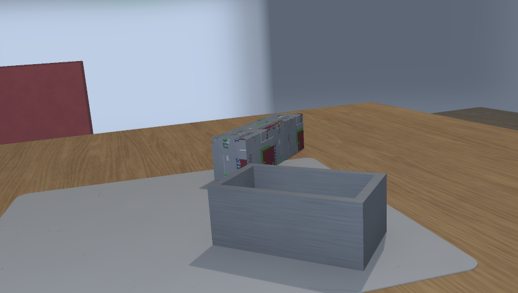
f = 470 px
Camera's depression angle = 13 deg
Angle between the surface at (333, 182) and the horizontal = 90 deg
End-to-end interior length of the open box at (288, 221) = 0.124 m
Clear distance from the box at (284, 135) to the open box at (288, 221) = 0.110 m
